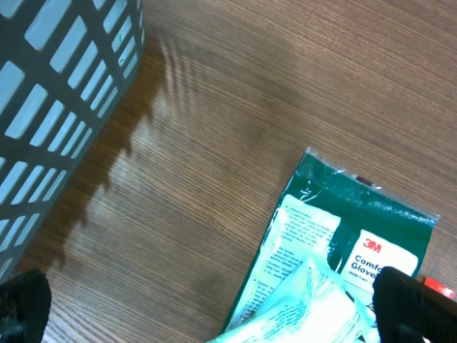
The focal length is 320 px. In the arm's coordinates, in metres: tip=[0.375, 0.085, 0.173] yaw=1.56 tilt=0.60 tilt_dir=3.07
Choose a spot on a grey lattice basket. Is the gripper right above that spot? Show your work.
Grey lattice basket: pixel (20, 66)
Spot straight below the gripper: (205, 242)
Offset right in the image ≈ -0.074 m
Offset up in the image ≈ 0.078 m
Image right, in the arm's axes = (cos(yaw), sin(yaw)) = (cos(1.56), sin(1.56)) = (0.011, 1.000)
Image up, in the arm's axes = (-sin(yaw), cos(yaw)) = (-1.000, 0.011)
Move = offset right × image right + offset up × image up = -0.074 × (0.011, 1.000) + 0.078 × (-1.000, 0.011) = (-0.079, -0.073) m
Goal = tip + move = (0.375, 0.085) + (-0.079, -0.073) = (0.296, 0.012) m
Length of the move = √((-0.079)² + (-0.073)²) = 0.108 m
Lined up (within 0.02 m)? 0.108 ≥ 0.02, so no
